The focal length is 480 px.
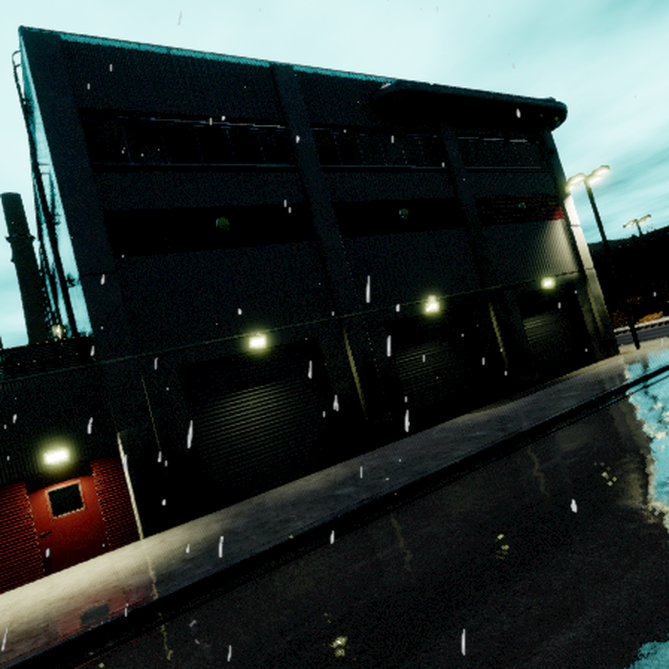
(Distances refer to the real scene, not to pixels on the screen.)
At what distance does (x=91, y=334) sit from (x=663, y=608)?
13.7 meters

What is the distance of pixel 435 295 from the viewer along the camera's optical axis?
20.2 m

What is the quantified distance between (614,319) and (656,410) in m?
43.6

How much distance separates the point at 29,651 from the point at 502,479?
29.7ft

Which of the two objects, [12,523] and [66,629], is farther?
[12,523]

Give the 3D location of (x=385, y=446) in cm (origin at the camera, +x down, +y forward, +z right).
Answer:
(401, 1694, 183)

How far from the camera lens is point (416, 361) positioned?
19364 mm

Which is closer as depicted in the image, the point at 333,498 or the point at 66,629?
the point at 66,629

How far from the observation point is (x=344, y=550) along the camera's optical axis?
28.4ft

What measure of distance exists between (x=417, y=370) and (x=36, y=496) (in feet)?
43.9

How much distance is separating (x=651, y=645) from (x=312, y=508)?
7809mm

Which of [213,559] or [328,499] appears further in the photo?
[328,499]

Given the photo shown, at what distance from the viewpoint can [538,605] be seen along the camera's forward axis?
531cm

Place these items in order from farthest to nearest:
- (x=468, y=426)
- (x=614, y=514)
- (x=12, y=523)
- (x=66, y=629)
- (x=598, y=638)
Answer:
(x=468, y=426) → (x=12, y=523) → (x=66, y=629) → (x=614, y=514) → (x=598, y=638)

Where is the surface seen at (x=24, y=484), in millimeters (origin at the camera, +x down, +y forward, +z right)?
(3770, 11921, -7729)

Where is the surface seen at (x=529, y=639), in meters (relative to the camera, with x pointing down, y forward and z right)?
(3.12, 4.77, 1.99)

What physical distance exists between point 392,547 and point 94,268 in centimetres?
1100

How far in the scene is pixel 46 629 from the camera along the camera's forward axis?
8031 mm

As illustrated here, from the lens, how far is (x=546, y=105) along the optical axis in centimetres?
2515

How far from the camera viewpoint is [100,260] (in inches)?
541

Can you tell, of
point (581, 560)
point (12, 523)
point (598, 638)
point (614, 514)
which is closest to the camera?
point (598, 638)

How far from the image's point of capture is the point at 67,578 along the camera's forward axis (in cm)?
1088

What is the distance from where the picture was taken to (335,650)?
554cm
